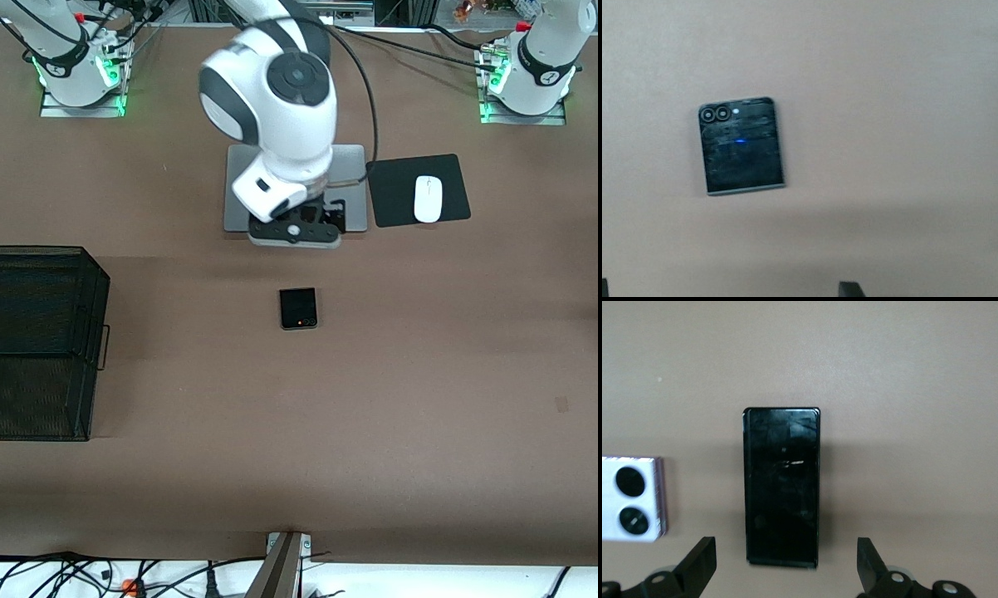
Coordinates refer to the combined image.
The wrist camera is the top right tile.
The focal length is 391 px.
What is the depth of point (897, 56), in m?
0.361
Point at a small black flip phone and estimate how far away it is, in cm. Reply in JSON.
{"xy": [741, 146], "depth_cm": 35.6}
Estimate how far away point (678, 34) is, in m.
0.358
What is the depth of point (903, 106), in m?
0.363
